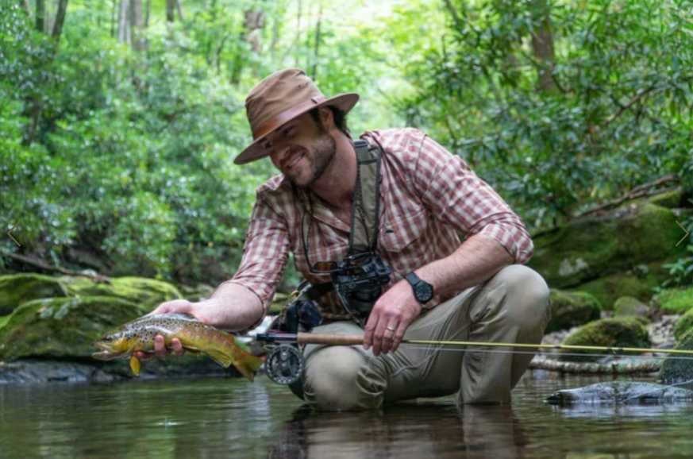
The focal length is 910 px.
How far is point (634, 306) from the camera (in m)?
9.29
